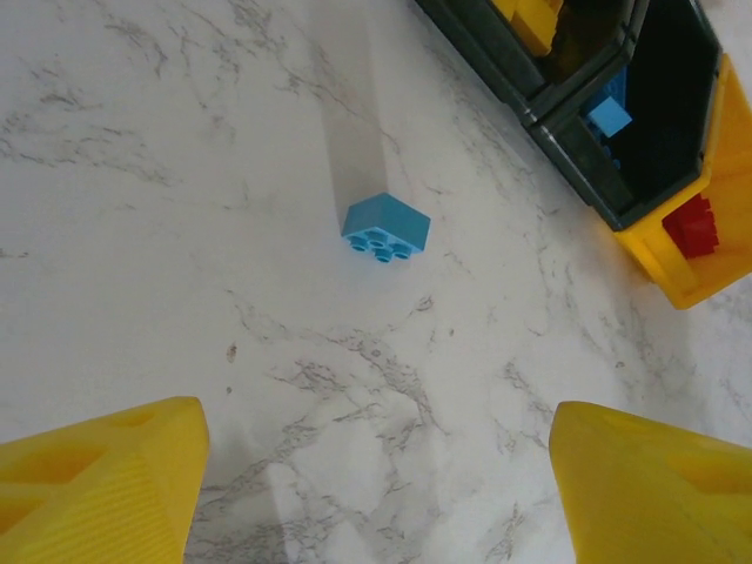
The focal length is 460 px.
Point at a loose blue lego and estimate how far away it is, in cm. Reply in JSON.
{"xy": [387, 226], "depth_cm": 22.1}
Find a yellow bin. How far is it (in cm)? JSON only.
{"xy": [670, 276], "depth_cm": 38.6}
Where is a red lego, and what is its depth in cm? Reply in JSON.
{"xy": [693, 226], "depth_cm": 39.0}
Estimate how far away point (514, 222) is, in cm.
32.6
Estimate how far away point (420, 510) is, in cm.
25.6
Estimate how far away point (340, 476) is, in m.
0.23
